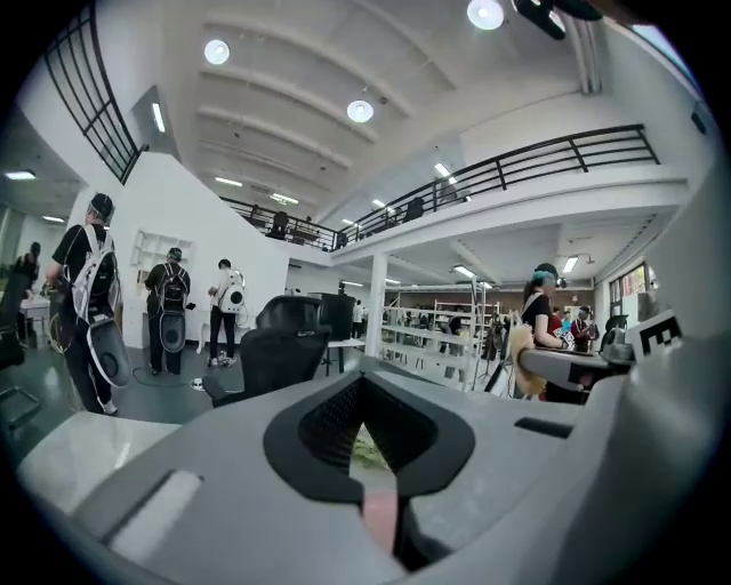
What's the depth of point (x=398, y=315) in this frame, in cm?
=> approx. 380.4 cm
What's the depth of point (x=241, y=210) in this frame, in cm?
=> approx. 390.7 cm
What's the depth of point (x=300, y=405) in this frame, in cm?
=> approx. 6.3 cm
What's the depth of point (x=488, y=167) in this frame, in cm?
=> approx. 214.5 cm
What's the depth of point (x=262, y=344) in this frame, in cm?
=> approx. 60.1 cm
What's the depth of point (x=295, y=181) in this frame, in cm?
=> approx. 516.7 cm
